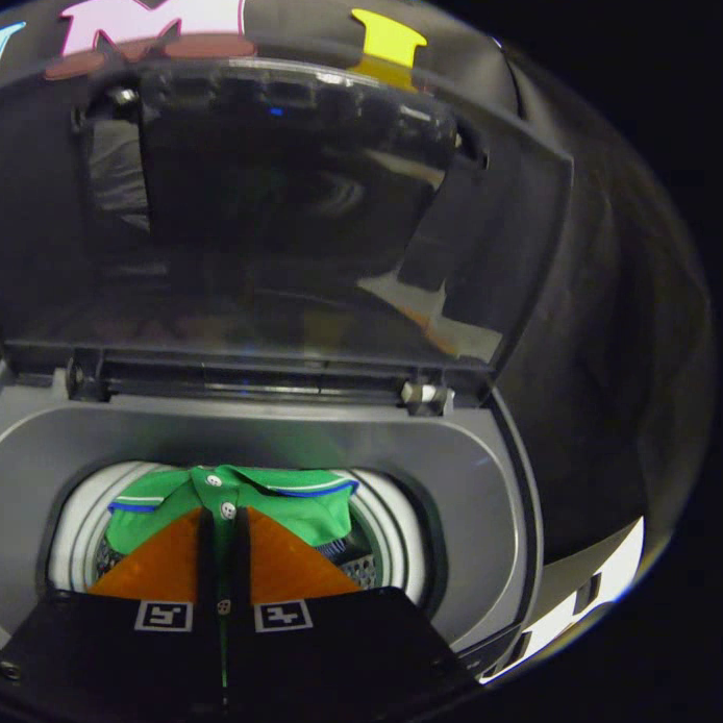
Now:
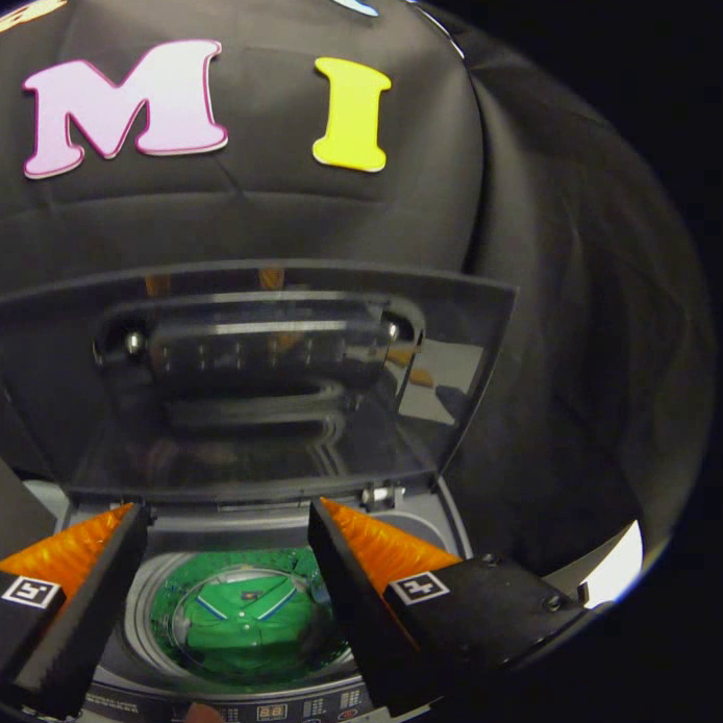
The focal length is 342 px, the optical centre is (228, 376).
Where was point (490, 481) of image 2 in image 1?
hidden
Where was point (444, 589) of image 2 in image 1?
on the gripper
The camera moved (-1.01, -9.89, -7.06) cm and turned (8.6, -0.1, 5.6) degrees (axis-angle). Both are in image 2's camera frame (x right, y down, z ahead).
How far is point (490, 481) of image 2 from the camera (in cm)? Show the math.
Same point in image 1: hidden, so can't triangulate
Depth by eye: about 64.1 cm
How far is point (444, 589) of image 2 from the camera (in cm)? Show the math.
Same point in image 1: it moves with the camera, so can't triangulate
Depth by eye: about 5.9 cm
